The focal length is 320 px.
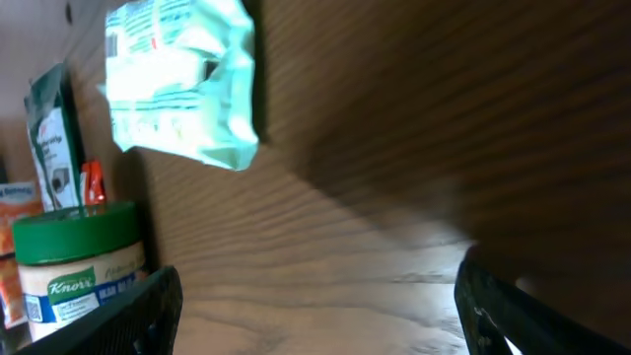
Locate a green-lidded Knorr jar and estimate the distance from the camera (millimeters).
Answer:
(74, 266), 180 millimeters

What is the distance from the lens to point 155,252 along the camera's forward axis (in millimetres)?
222

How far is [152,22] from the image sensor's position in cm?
13.8

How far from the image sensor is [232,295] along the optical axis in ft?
0.566

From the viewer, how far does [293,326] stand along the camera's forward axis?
0.480 ft

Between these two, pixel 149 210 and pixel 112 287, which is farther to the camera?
pixel 149 210

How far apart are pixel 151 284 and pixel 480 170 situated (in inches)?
3.66

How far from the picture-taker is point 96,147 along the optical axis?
26.0 centimetres

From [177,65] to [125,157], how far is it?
0.127m

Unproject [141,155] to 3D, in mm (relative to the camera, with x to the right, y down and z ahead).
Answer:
(-115, -14, 214)

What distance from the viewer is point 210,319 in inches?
7.48

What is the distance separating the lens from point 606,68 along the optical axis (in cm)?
7.1

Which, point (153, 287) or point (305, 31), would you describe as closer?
point (153, 287)

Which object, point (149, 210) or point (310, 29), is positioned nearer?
point (310, 29)

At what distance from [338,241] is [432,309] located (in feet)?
0.130

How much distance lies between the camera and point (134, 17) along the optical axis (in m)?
0.150

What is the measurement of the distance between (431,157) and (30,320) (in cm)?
23.9

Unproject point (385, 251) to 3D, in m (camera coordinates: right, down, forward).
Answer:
(0.025, 0.027, 0.112)

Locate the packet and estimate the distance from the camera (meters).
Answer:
[182, 83], 0.134 meters
